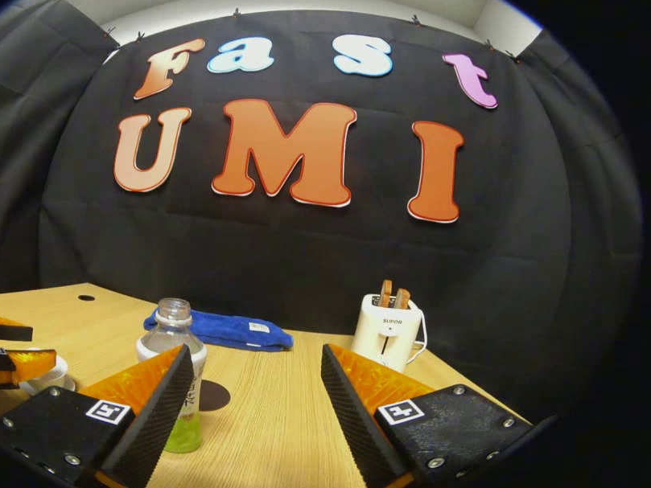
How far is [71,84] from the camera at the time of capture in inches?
19.66

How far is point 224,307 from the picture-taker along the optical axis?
2.067ft

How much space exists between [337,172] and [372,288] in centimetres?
32.9

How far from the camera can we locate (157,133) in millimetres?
599

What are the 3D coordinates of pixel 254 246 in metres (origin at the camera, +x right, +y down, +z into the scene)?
(-0.174, 0.007, 0.618)

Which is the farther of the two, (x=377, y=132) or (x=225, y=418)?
(x=377, y=132)

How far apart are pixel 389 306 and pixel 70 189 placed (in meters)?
1.157

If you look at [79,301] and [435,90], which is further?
[435,90]

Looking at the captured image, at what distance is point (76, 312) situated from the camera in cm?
39.0

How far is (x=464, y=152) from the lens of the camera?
0.598 metres

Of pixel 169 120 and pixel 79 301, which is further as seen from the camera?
pixel 169 120

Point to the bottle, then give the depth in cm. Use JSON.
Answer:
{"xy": [174, 326], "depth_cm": 16.9}

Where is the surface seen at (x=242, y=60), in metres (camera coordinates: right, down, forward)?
(-0.216, -0.680, 0.605)

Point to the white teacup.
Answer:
(51, 379)

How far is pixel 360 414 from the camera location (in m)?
0.077

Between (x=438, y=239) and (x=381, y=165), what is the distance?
251mm

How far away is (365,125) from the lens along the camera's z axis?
597 mm

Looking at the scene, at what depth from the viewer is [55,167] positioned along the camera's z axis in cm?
57.0

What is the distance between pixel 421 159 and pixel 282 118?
0.377 meters
